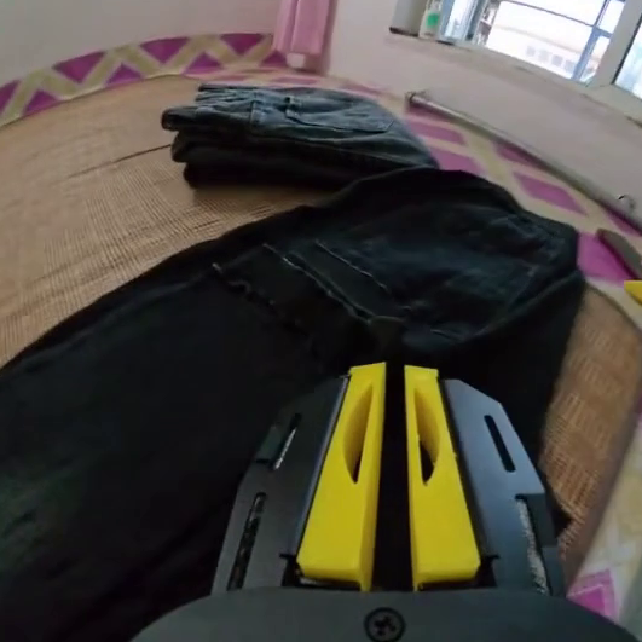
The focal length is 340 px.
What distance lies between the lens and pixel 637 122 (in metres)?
0.626

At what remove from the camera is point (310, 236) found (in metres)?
0.316

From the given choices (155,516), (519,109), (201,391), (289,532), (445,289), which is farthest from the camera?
(519,109)

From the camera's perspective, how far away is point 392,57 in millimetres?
1170

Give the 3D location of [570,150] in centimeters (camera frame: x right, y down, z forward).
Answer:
(72.5, -56.1, 80.0)

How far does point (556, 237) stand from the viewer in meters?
0.350

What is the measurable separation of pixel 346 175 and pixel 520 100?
921mm

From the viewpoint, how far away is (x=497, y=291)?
10.80 inches

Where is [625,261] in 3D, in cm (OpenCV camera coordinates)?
(52.7, -12.6, 44.2)

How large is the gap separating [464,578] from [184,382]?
18.9 cm

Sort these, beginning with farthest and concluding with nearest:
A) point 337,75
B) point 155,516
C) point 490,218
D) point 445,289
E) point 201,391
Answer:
point 337,75
point 490,218
point 445,289
point 201,391
point 155,516

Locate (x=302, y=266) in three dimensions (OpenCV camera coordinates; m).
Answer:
(-0.015, -0.044, 0.280)

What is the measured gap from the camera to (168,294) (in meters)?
0.254

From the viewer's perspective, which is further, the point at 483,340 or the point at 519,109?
the point at 519,109

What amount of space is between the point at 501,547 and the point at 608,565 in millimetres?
226

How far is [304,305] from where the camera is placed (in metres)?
0.247

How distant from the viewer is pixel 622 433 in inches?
8.47

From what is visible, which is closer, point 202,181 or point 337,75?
point 202,181

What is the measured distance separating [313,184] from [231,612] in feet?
1.441

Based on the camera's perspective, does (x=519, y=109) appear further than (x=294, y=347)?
Yes

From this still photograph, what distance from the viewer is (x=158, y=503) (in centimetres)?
15.2

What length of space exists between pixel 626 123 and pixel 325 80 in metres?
1.200

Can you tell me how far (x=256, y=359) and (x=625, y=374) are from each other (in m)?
0.367
